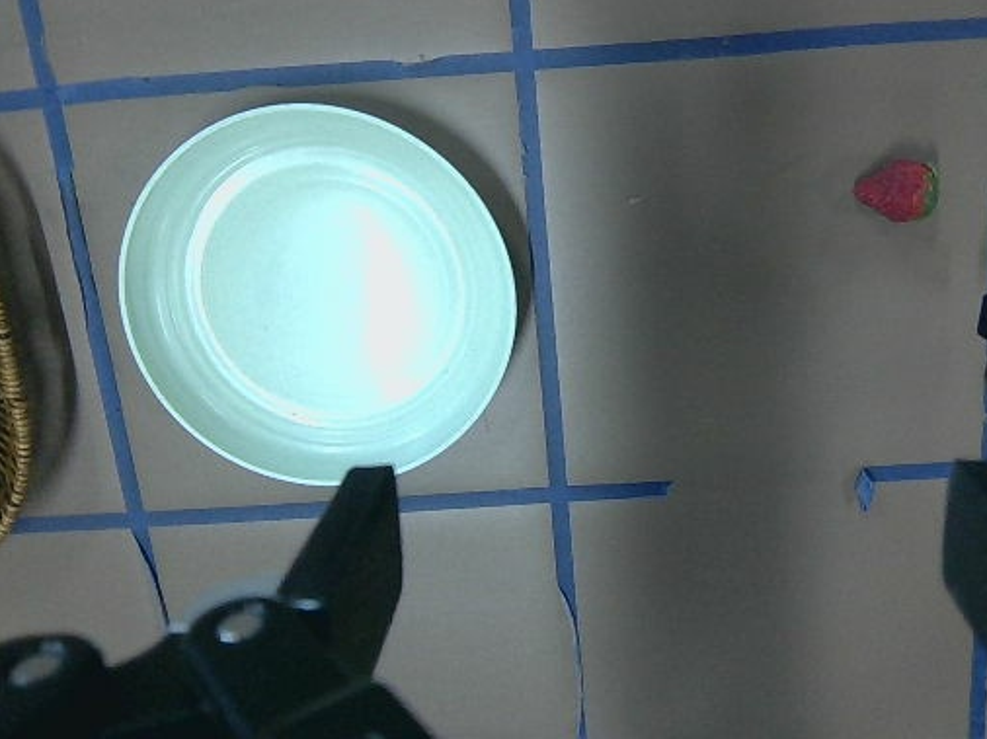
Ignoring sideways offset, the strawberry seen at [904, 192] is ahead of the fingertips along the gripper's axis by 11.4 inches.
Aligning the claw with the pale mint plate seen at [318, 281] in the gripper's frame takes 6.5 inches to the left and 1.3 inches down.
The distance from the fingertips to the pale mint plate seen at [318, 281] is 13.7 inches.
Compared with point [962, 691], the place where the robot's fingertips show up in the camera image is higher.
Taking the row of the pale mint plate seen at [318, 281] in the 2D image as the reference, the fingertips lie below it.
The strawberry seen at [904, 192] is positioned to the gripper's right.
